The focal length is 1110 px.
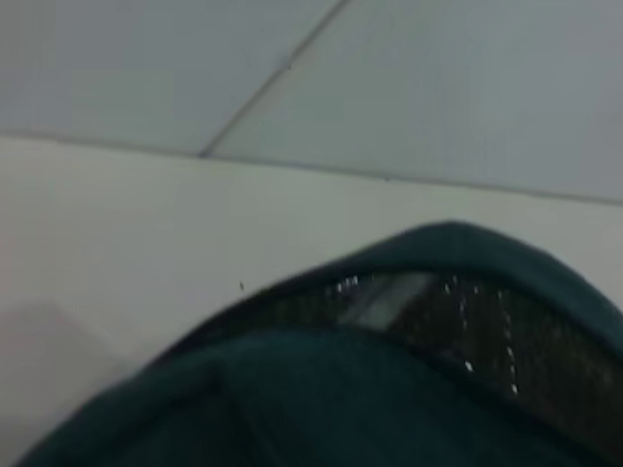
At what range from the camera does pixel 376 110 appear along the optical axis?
0.52 meters

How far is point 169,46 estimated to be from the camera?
1.394 feet

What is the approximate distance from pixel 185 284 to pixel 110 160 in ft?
0.21

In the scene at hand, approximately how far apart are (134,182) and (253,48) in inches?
3.11

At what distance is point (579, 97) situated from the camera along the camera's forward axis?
58.4cm

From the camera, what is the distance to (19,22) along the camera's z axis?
1.258 feet

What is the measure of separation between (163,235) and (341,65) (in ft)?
0.35

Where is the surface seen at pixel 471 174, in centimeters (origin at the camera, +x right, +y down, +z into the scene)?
(9.0, -3.3, 62.5)

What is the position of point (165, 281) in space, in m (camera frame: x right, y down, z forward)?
(-0.059, 0.019, 0.453)

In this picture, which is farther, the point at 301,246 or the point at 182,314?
the point at 301,246

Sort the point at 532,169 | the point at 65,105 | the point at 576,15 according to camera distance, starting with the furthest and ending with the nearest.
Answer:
the point at 532,169 > the point at 576,15 > the point at 65,105

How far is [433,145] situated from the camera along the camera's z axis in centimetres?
57.7

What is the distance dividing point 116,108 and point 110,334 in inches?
3.67

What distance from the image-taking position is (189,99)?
462 millimetres

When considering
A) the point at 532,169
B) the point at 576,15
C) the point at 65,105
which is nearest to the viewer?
the point at 65,105

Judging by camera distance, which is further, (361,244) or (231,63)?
(361,244)

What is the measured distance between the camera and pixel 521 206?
0.67 meters

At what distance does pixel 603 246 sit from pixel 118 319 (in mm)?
374

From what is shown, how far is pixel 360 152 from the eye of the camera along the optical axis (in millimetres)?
556

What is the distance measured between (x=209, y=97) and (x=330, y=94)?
0.197ft

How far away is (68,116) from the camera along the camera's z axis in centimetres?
44.3

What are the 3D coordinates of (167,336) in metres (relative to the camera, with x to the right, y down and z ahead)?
(-0.056, 0.040, 0.438)

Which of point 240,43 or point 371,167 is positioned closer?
point 240,43
